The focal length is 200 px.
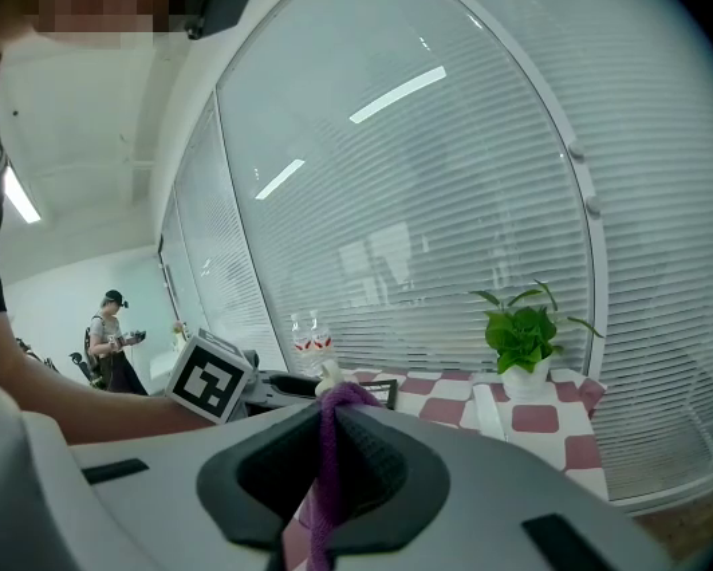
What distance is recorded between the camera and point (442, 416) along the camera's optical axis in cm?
34.2

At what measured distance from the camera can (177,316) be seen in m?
2.423

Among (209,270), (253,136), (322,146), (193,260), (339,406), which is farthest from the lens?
(193,260)

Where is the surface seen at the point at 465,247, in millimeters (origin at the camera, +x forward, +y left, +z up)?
(438, -248, 88)

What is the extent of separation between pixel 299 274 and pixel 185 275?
5.502 ft

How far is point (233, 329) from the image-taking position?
1.147 m

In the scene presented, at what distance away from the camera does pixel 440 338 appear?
50.9 cm

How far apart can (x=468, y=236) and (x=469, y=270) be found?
0.246 feet

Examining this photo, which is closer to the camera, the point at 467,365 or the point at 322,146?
the point at 467,365

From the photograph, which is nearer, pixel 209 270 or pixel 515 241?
pixel 515 241

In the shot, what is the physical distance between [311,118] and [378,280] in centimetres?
56.2

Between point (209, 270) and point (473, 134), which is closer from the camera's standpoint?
point (473, 134)

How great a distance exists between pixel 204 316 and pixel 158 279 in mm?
1936

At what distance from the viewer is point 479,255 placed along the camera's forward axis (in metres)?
0.425

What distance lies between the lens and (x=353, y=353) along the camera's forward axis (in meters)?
0.675

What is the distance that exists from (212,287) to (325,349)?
1106mm

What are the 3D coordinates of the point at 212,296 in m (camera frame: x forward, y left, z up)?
(1.250, 1.037, -0.070)

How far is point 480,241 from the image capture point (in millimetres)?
418

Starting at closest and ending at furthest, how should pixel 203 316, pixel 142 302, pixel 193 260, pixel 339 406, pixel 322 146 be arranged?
pixel 339 406, pixel 322 146, pixel 193 260, pixel 203 316, pixel 142 302

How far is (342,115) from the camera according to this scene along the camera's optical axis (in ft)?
1.633

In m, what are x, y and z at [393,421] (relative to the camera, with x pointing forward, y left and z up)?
(0.079, -0.018, -0.060)

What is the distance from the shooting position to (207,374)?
140 mm

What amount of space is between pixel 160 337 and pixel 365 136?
3565 mm
